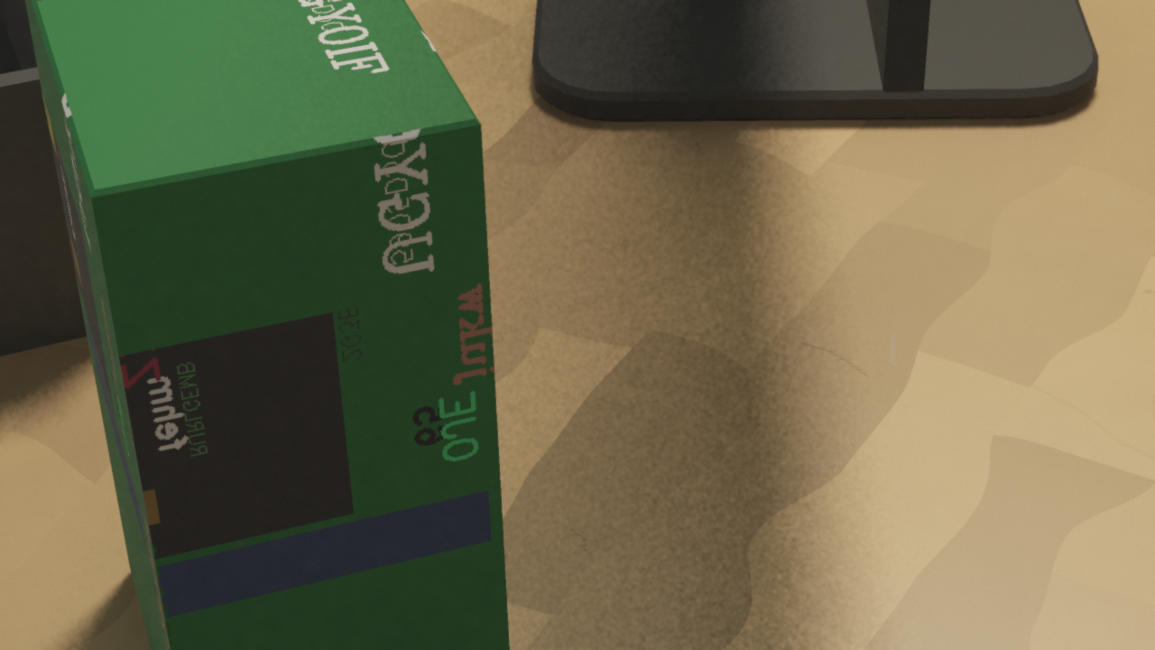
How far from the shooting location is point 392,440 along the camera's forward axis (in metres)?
0.38

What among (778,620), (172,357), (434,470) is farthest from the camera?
(778,620)

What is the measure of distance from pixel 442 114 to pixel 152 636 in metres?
0.15

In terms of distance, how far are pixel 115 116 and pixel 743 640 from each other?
0.622 ft

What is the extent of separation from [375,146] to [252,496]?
68 millimetres

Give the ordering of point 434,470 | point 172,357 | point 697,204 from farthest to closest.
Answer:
point 697,204, point 434,470, point 172,357

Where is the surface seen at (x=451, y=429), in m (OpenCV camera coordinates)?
(-0.022, 0.018, 0.380)

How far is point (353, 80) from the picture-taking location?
35.9 centimetres

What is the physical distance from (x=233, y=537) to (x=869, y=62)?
0.34 meters

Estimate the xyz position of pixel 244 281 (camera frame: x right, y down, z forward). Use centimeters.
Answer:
(-5.3, -0.7, 34.9)

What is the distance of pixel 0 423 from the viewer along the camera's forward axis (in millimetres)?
537

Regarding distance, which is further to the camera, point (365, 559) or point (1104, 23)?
point (1104, 23)

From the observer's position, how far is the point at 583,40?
671 millimetres

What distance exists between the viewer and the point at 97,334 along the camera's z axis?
1.328 ft

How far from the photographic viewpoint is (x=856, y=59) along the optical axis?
658 mm

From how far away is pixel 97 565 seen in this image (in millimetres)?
493

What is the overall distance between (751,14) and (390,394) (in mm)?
340

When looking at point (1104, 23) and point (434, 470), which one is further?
point (1104, 23)

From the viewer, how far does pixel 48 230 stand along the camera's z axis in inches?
21.49

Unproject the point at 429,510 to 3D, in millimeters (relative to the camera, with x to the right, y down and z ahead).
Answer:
(-26, 33, 388)

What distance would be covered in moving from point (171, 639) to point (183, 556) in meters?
0.02

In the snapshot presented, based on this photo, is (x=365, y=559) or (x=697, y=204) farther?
(x=697, y=204)

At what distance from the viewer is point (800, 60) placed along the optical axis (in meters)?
0.66
